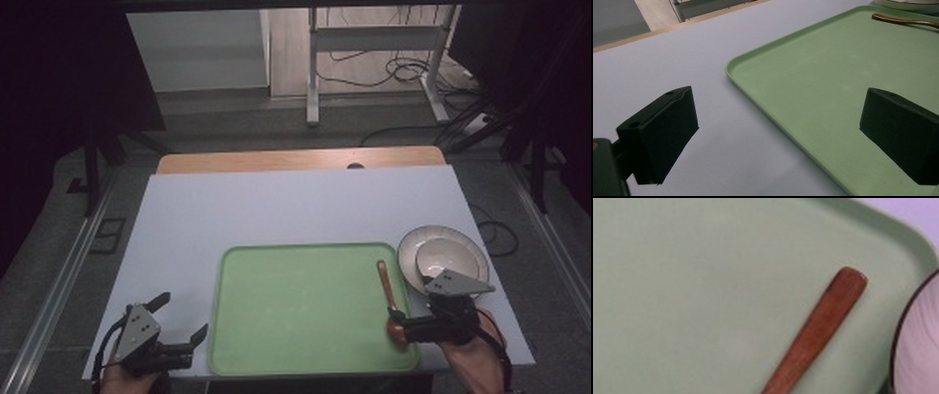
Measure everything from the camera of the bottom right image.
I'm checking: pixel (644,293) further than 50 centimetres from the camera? no
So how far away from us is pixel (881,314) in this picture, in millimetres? 214 millimetres
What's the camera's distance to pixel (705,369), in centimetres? 18.6 centimetres
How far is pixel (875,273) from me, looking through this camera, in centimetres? 23.0 centimetres
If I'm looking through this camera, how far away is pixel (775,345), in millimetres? 197 millimetres
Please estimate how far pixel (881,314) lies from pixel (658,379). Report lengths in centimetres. 11.1 centimetres
